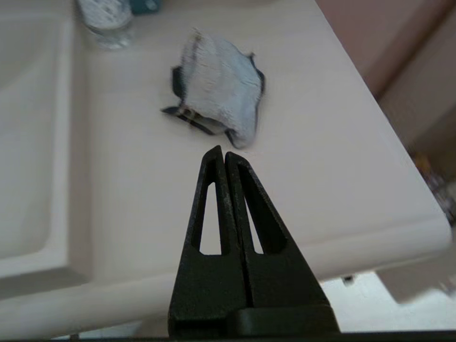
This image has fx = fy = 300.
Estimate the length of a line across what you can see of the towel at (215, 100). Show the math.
Actual size ≈ 10.4 cm
Edge pixels: (201, 129), (240, 51)
Apparent size = √((240 - 201)² + (129 - 51)²) = 87 px
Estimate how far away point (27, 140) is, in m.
0.379
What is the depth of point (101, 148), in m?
0.351
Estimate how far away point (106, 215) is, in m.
0.314
